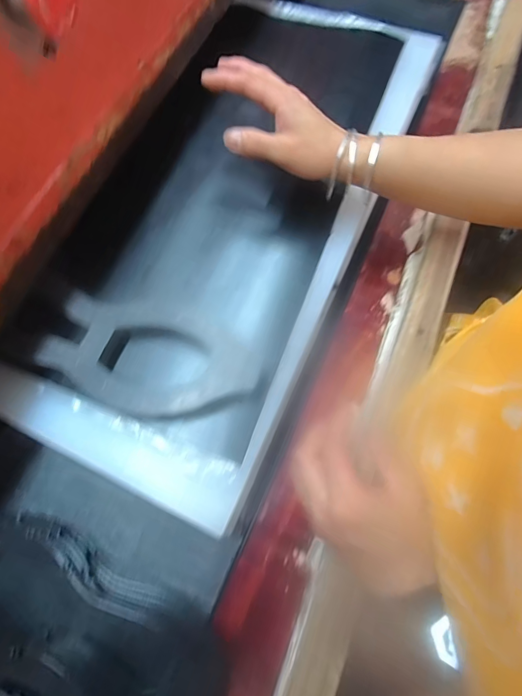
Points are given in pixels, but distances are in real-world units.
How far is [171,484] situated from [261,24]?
0.58 m

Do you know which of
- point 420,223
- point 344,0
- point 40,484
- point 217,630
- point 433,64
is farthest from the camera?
point 344,0

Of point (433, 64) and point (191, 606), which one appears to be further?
point (433, 64)

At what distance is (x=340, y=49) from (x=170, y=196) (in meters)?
0.32

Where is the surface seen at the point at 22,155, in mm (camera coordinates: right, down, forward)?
(-173, -142, 269)

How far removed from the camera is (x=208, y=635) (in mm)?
316

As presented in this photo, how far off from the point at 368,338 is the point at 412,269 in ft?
0.31

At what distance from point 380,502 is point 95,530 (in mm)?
231

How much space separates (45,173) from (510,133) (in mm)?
372

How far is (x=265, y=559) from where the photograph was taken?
33.7 centimetres

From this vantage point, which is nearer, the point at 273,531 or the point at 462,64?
the point at 273,531

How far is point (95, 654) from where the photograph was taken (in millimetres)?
290

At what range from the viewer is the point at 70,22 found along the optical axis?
0.23 meters

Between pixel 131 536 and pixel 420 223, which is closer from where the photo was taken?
pixel 131 536

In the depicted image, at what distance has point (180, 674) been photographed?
30.3 centimetres

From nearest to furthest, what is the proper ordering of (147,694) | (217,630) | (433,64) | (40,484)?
(147,694), (217,630), (40,484), (433,64)

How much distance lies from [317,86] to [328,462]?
1.686 ft

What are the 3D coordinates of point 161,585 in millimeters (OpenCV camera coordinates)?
(-78, 182, 321)

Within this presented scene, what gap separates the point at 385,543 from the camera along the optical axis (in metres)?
0.24

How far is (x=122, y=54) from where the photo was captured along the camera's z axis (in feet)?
1.04

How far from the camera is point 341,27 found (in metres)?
0.46

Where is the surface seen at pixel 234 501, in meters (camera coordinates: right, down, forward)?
(-0.020, 0.112, 0.302)

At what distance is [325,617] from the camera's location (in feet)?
1.03
